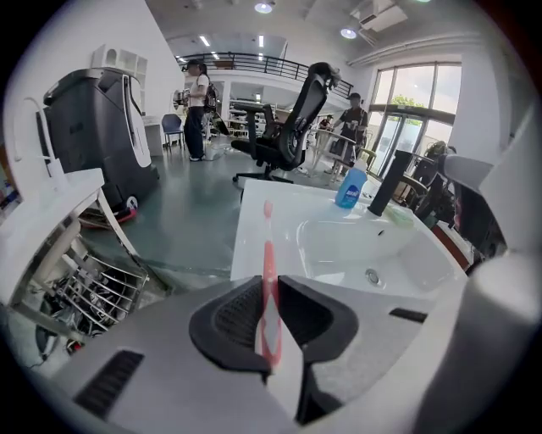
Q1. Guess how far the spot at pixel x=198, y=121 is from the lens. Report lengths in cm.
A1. I'd estimate 145.8 cm.

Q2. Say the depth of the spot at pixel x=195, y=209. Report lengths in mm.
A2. Maybe 926 mm.

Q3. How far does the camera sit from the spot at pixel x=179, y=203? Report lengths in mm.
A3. About 936 mm.

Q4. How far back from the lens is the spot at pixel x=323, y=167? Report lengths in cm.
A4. I'd say 284.2 cm.

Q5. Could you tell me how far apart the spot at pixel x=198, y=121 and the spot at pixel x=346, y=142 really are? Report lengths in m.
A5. I get 2.219 m.

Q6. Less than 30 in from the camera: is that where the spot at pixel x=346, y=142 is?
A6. No.

